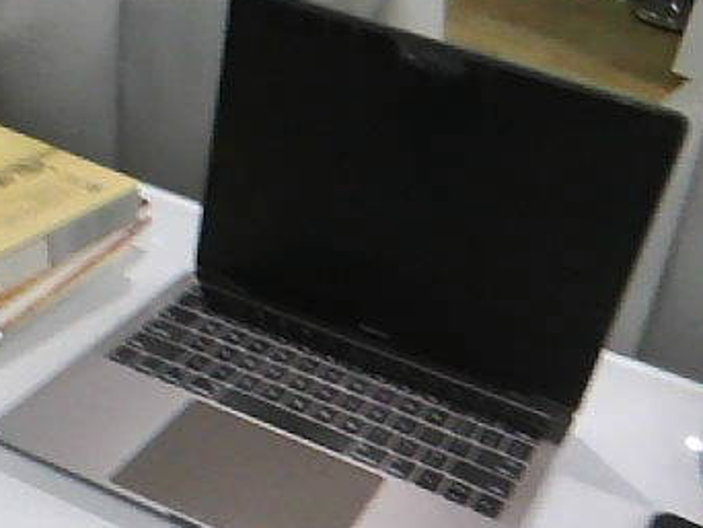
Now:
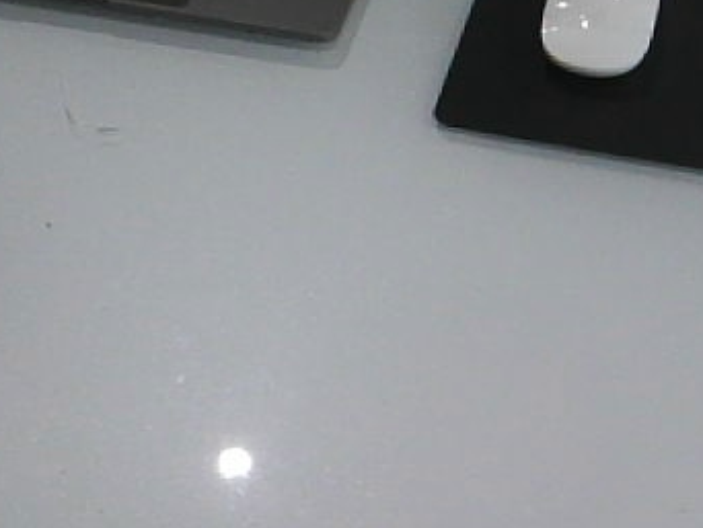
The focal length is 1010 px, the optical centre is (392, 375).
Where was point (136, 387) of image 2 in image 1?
out of view
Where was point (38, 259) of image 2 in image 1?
out of view
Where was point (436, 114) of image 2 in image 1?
out of view
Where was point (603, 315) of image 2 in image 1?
out of view
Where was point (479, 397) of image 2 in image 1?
out of view
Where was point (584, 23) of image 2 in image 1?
out of view
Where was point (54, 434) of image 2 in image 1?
out of view
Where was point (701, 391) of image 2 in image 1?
out of view
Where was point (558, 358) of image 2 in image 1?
out of view
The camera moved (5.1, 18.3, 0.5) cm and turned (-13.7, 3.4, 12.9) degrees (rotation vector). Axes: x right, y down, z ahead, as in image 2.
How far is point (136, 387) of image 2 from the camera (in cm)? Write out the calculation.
In image 1: out of view, so can't triangulate
Estimated depth ≈ 40.4 cm
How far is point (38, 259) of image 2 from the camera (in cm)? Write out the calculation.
In image 1: out of view, so can't triangulate
Estimated depth ≈ 44.6 cm
